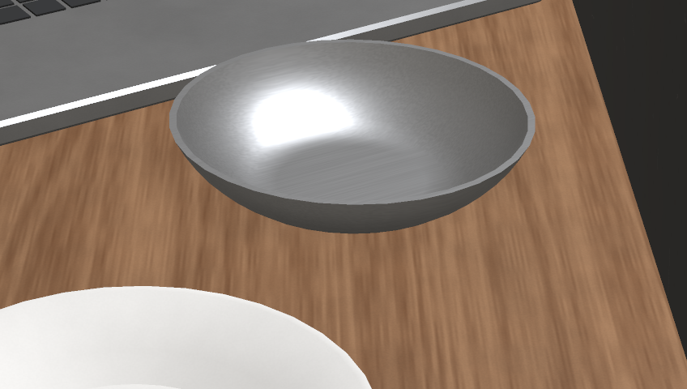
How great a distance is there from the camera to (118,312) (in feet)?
2.217

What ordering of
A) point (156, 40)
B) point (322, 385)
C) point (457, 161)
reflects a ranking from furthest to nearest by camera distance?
1. point (156, 40)
2. point (457, 161)
3. point (322, 385)

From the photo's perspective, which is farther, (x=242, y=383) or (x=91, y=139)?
(x=91, y=139)

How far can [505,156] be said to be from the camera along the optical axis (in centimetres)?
77.5

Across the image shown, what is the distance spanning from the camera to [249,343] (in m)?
0.663

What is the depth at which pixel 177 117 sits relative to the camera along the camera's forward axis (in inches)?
30.52

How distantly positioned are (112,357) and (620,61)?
59.5 cm

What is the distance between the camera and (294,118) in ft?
2.720

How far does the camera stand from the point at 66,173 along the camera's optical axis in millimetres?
805

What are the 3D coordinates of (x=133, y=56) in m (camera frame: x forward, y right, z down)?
(0.880, -0.098, -0.065)

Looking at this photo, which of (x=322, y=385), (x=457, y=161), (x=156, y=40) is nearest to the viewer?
(x=322, y=385)

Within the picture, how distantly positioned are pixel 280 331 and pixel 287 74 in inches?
7.87

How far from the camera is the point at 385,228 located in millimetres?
734

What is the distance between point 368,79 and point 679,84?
0.231 m

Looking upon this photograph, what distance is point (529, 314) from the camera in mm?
711

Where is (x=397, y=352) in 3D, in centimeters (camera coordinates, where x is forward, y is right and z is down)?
(68.7, 2.0, 5.8)

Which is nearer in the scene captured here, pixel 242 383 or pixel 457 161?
pixel 242 383

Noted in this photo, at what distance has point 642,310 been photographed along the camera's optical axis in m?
0.714

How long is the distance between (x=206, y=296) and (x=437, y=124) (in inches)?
7.20

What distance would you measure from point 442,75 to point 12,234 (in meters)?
0.203

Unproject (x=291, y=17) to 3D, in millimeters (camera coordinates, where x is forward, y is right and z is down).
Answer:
(922, -26, -87)

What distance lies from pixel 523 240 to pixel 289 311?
108 millimetres
